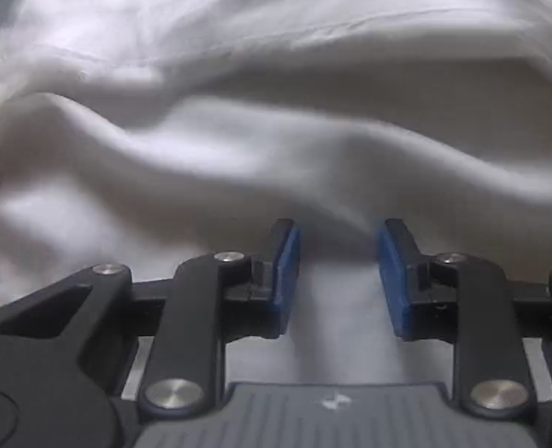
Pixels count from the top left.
**How far off is the surface at (518,22) from whoever took this picture in mm? Tell me briefly.**
Around 129 mm.

**Is the surface at (43,352) nearer to the point the photo was taken from than the surface at (314,143)?**
yep

**Estimate, in the real 3D scene, the distance from the surface at (21,264) to the surface at (43,352). Report lengths in mm. Tell me briefly.**
I'd say 109 mm.

**Looking at this photo, what's the depth of the surface at (490,16) in mm? Tell me briefly.**
Maybe 132 mm.

**Give me the range from the camera to the surface at (496,133). Report lengths in mm. Tell me briefly.**
135 mm.

**Range to the surface at (21,264) in mm? Tell me briefly.**
Close to 168 mm.

**The surface at (550,157) is how far from the camera in mm? Tell me briefly.**
Estimated at 130 mm.

